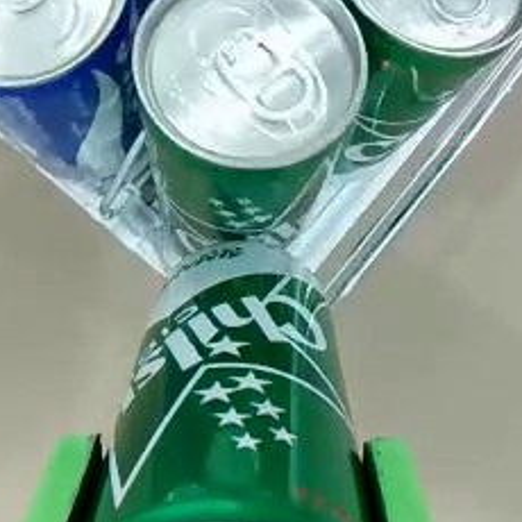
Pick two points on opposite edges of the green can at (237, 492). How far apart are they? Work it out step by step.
Actual span ~ 4.1 cm
Endpoints: (100, 492), (361, 492)
Span in pixels = 361 - 100 = 261 px
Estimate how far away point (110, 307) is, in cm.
31.6
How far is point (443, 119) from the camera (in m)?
0.32
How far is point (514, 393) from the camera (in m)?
0.31
